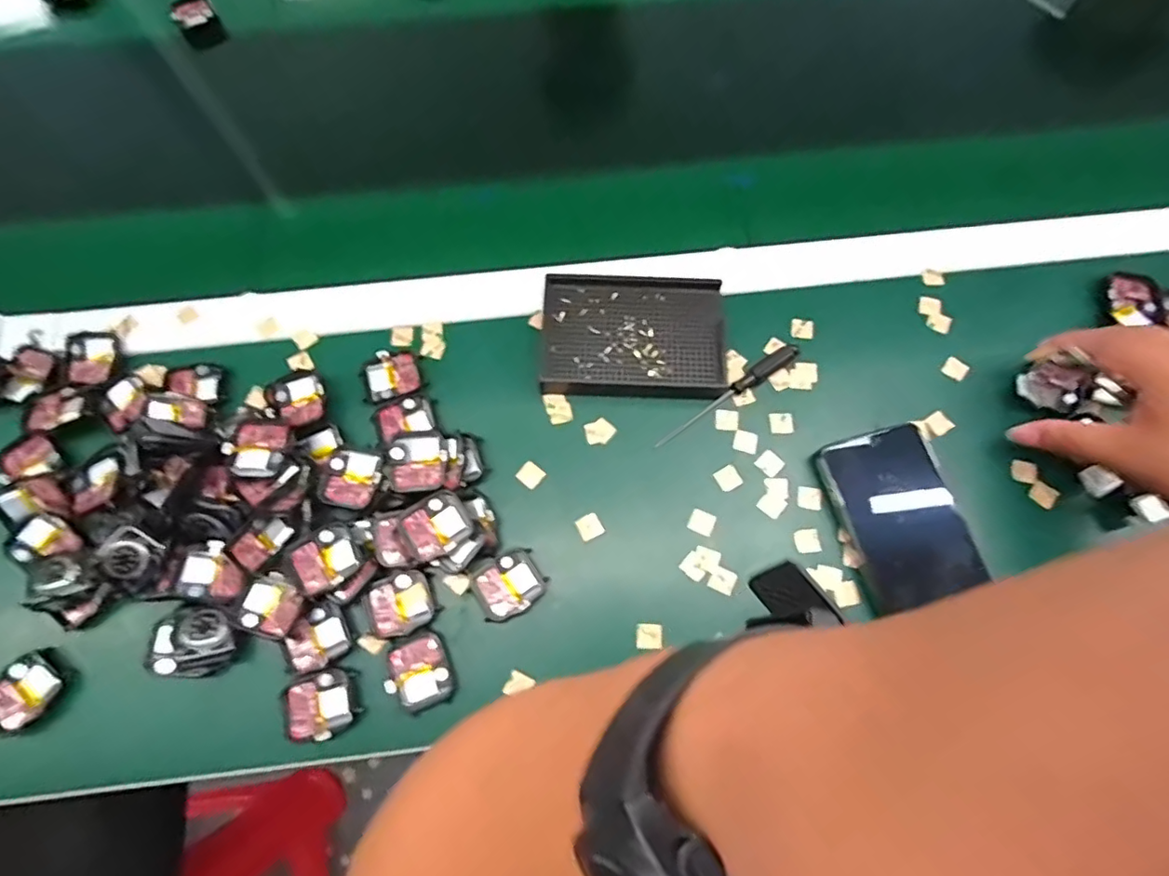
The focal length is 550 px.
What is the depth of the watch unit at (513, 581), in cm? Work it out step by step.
Edge pixels: (478, 601), (539, 570)
Actual size across the line of sight ≈ 4.5 cm
Apparent size = sqrt((539 - 478)^2 + (601 - 570)^2) = 68 px
Distance from the camera = focal length * actual size / apparent size = 550 * 4.5 / 68 = 36.4 cm
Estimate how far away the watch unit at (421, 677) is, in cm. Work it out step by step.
Edge pixels: (404, 640), (432, 707)
Actual size across the line of sight ≈ 4.6 cm
Apparent size = sqrt((432 - 404)^2 + (707 - 640)^2) = 73 px
Distance from the camera = focal length * actual size / apparent size = 550 * 4.6 / 73 = 34.7 cm
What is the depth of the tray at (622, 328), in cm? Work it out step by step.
Edge pixels: (540, 332), (724, 339)
Actual size across the line of sight ≈ 14.0 cm
Apparent size = sqrt((724 - 540)^2 + (339 - 332)^2) = 184 px
Distance from the camera = focal length * actual size / apparent size = 550 * 14.0 / 184 = 41.8 cm
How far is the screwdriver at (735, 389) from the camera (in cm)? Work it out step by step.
Edge pixels: (654, 446), (799, 350)
Actual size across the line of sight ≈ 12.8 cm
Apparent size = sqrt((799 - 654)^2 + (446 - 350)^2) = 174 px
Distance from the camera = focal length * actual size / apparent size = 550 * 12.8 / 174 = 40.5 cm
